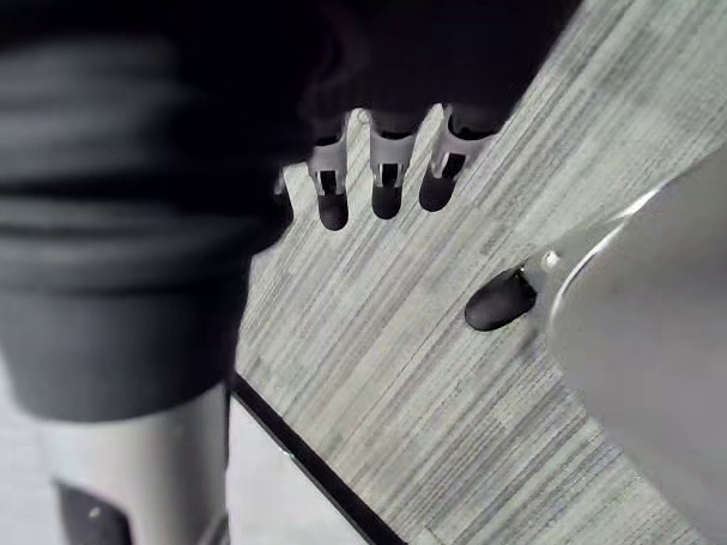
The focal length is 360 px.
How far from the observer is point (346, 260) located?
0.652 metres

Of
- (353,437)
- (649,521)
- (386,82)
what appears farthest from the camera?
(353,437)

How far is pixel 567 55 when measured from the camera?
552 mm

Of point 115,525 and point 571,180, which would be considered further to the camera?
point 571,180

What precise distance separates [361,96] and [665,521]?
0.660 meters

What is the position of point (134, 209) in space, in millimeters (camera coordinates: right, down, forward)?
(-44, -12, 67)

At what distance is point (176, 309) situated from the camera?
0.078 m

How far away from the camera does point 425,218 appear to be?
2.001 ft

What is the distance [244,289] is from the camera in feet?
0.304

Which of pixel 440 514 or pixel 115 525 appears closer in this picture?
pixel 115 525

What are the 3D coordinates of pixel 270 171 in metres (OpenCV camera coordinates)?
(-0.018, -0.020, 0.071)

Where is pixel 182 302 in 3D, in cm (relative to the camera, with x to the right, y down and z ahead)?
(-4.0, 0.7, 7.8)

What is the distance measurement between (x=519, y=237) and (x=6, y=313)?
22.99 inches

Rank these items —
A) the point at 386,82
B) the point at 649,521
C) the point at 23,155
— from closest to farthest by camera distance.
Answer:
the point at 23,155 < the point at 386,82 < the point at 649,521

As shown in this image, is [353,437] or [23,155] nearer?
[23,155]

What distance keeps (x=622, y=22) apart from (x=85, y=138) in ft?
2.303

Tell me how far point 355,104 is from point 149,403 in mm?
84

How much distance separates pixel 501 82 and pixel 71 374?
0.389ft

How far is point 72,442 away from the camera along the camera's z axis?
8.0 centimetres

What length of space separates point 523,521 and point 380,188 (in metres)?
0.580

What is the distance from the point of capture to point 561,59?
1.820 ft

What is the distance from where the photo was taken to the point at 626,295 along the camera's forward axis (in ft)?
0.562

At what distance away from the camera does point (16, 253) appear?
0.065m
